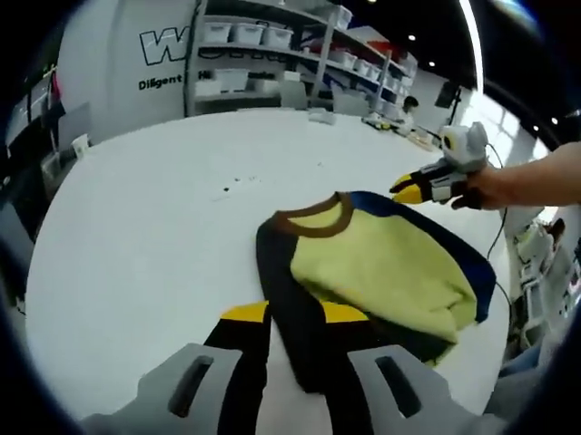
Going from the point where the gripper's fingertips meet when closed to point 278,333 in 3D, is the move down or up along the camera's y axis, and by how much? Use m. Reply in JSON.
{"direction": "down", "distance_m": 0.060}

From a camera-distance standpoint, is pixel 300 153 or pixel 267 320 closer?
pixel 267 320

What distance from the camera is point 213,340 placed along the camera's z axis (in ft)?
0.21

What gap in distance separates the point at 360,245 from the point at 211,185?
0.861ft

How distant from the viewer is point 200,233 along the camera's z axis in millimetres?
232

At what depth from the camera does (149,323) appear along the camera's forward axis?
0.13 meters

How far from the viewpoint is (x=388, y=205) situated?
30.7 centimetres

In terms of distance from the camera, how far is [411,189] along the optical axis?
25.9 centimetres

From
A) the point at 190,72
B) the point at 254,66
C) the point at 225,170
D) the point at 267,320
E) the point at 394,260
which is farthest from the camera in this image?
the point at 254,66

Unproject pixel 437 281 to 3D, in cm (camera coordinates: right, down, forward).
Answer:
(19.9, 9.0, 20.4)

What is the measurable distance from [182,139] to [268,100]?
2.10 meters

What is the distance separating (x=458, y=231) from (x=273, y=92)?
2.19 m

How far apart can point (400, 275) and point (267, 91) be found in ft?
7.28

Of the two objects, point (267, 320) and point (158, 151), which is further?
point (158, 151)

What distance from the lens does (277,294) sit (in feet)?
0.58

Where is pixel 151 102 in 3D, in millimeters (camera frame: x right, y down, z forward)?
(-1626, -1300, 1439)

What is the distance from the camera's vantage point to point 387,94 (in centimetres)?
336.8

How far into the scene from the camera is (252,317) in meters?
0.08

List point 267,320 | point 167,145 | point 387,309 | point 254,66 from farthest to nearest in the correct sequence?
1. point 254,66
2. point 167,145
3. point 387,309
4. point 267,320

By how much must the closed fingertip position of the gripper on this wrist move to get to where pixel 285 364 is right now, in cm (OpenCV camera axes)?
(-0.5, 8.2, 1.2)

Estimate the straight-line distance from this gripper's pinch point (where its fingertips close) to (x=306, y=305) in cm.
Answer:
6.1

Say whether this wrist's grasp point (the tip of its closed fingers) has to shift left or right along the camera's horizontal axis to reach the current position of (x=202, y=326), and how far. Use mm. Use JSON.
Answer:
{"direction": "left", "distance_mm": 85}

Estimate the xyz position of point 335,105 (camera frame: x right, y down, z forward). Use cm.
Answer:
(29.9, -81.3, 121.4)

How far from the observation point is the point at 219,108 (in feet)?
6.27

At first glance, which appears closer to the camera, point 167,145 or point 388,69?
point 167,145

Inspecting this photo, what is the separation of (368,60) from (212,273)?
4.07 meters

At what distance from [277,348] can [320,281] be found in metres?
0.08
